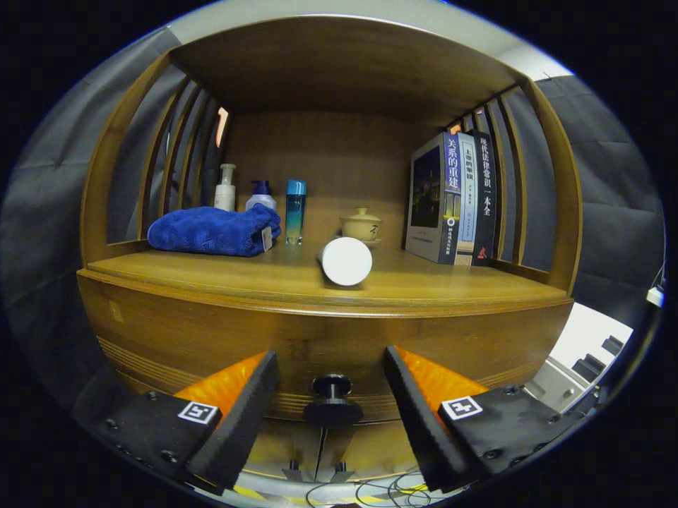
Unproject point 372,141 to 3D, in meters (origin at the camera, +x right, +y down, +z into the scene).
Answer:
(0.084, -0.317, 0.500)

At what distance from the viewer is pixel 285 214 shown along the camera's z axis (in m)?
0.51

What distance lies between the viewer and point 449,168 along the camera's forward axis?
318mm

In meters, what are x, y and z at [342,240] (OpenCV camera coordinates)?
(0.003, -0.012, 0.180)

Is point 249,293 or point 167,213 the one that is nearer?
point 249,293

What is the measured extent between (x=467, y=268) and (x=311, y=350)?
278 millimetres

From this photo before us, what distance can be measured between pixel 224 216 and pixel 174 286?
0.17 m

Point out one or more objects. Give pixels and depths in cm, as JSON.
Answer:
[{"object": "drawer", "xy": [325, 342], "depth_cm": 14.4}, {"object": "wooden countertop", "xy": [268, 279], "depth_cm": 19.0}, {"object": "blue towel", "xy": [212, 231], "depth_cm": 25.7}, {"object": "dark knob", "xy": [332, 402], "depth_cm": 10.7}]

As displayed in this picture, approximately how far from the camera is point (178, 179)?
1.027 ft

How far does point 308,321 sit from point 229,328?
5.6 centimetres

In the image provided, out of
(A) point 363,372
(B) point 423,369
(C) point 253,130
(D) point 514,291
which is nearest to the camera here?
(B) point 423,369

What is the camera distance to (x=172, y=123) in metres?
0.24

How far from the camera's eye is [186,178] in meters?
0.34

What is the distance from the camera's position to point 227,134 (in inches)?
17.98

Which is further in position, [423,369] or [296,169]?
[296,169]

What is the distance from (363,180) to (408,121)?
24.5 centimetres

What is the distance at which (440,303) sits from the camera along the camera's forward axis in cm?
15.8

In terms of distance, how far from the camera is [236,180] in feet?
1.61
